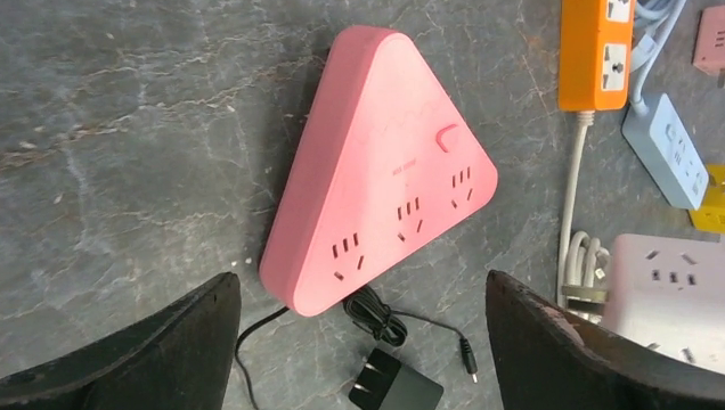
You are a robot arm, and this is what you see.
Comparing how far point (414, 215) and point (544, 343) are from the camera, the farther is point (414, 215).
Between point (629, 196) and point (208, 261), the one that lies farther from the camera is point (629, 196).
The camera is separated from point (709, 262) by 20.1 cm.
